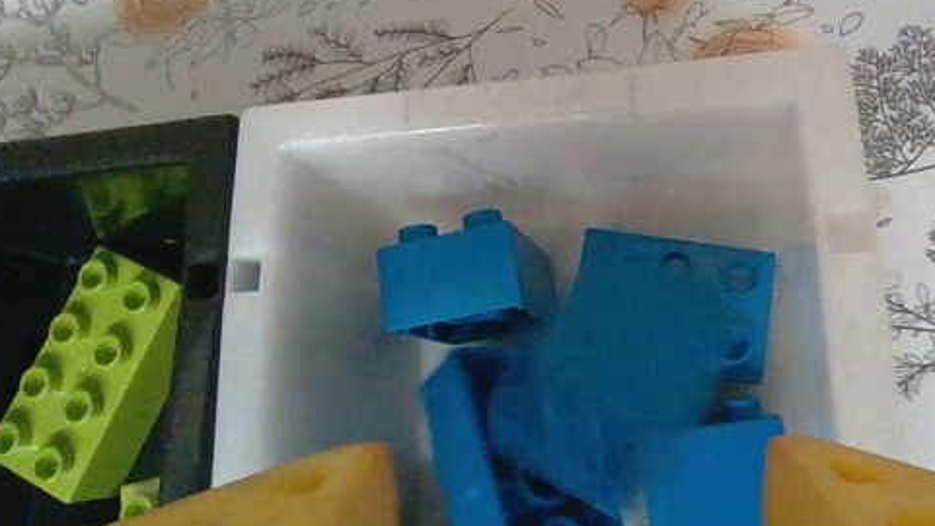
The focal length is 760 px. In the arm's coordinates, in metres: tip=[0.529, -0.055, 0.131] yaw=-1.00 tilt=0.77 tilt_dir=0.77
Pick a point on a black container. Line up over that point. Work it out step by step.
Black container: at (30, 207)
Spot straight below the gripper: (646, 459)
Error right in the image ≈ -0.138 m
Error up in the image ≈ 0.058 m
Image right, in the arm's axes = (cos(yaw), sin(yaw)) = (cos(-1.00), sin(-1.00)) = (0.540, -0.841)
Image up, in the arm's axes = (-sin(yaw), cos(yaw)) = (0.841, 0.540)
Move = error right × image right + error up × image up = -0.138 × (0.540, -0.841) + 0.058 × (0.841, 0.540) = (-0.026, 0.147) m
Goal = tip + move = (0.529, -0.055) + (-0.026, 0.147) = (0.503, 0.092) m
Distance to move = √((-0.026)² + 0.147²) = 0.149 m
Lined up already (within 0.02 m)? 0.149 ≥ 0.02, so no
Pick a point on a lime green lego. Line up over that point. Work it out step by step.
Lime green lego: at (73, 431)
Spot straight below the gripper: (646, 459)
Error right in the image ≈ -0.157 m
Error up in the image ≈ 0.008 m
Image right, in the arm's axes = (cos(yaw), sin(yaw)) = (cos(-1.00), sin(-1.00)) = (0.540, -0.841)
Image up, in the arm's axes = (-sin(yaw), cos(yaw)) = (0.841, 0.540)
Move = error right × image right + error up × image up = -0.157 × (0.540, -0.841) + 0.008 × (0.841, 0.540) = (-0.078, 0.136) m
Goal = tip + move = (0.529, -0.055) + (-0.078, 0.136) = (0.451, 0.081) m
Distance to move = √((-0.078)² + 0.136²) = 0.157 m
Lined up already (within 0.02 m)? 0.157 ≥ 0.02, so no
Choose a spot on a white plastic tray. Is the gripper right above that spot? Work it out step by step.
White plastic tray: at (727, 150)
Spot straight below the gripper: (646, 459)
Error right in the image ≈ 0.023 m
Error up in the image ≈ 0.059 m
Image right, in the arm's axes = (cos(yaw), sin(yaw)) = (cos(-1.00), sin(-1.00)) = (0.540, -0.841)
Image up, in the arm's axes = (-sin(yaw), cos(yaw)) = (0.841, 0.540)
Move = error right × image right + error up × image up = 0.023 × (0.540, -0.841) + 0.059 × (0.841, 0.540) = (0.062, 0.013) m
Goal = tip + move = (0.529, -0.055) + (0.062, 0.013) = (0.591, -0.042) m
Distance to move = √(0.062² + 0.013²) = 0.063 m
Lined up (within 0.02 m)? 0.063 ≥ 0.02, so no
